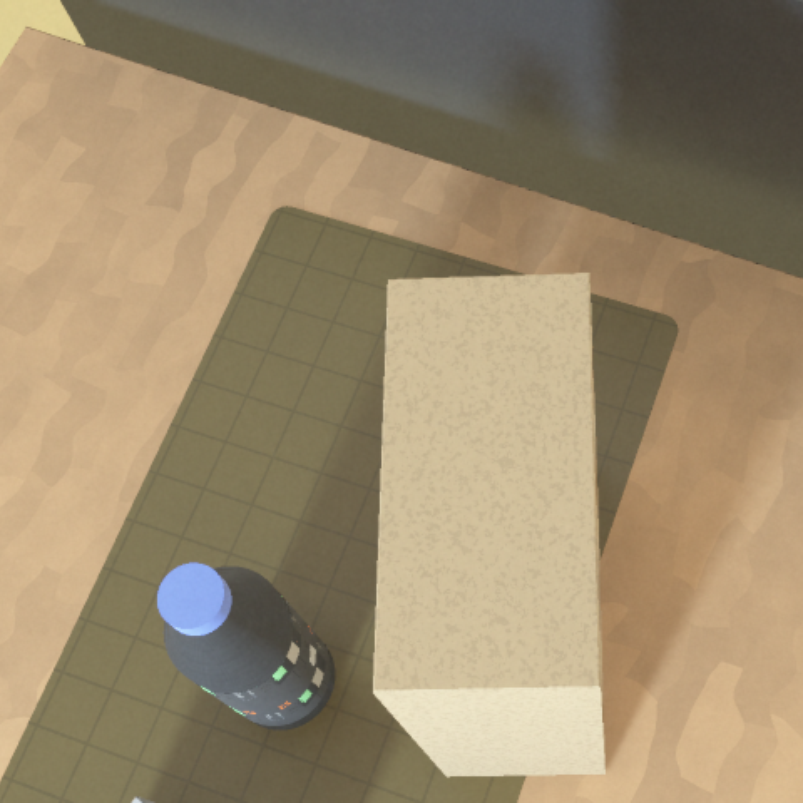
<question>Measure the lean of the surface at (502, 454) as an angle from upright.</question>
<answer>approx. 90°</answer>
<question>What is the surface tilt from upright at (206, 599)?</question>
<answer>approx. 90°</answer>
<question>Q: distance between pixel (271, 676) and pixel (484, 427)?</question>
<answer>approx. 0.19 m</answer>
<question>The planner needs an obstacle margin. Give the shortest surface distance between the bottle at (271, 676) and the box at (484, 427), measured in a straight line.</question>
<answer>approx. 0.06 m</answer>
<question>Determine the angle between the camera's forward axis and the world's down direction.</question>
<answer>approx. 24°</answer>
